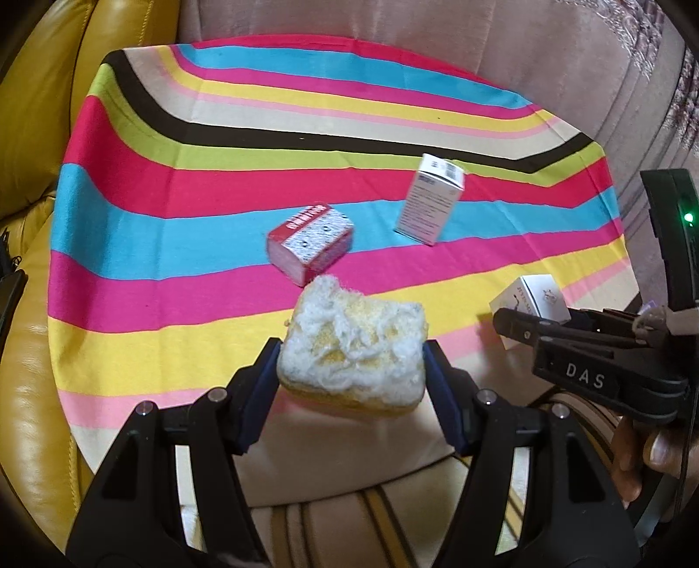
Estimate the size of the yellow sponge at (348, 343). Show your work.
Real span: about 5.9 cm
Edges: (289, 325), (424, 368)
Span in pixels = sqrt((424 - 289)^2 + (368 - 325)^2) = 142 px
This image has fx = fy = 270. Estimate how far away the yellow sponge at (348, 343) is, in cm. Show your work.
Depth = focal length * real span / span in pixels = 270 * 5.9 / 142 = 11.2 cm
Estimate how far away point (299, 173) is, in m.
0.264
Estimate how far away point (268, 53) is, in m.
0.323
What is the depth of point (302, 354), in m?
0.101
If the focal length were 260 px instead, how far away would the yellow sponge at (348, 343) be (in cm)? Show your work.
Depth = focal length * real span / span in pixels = 260 * 5.9 / 142 = 10.8 cm
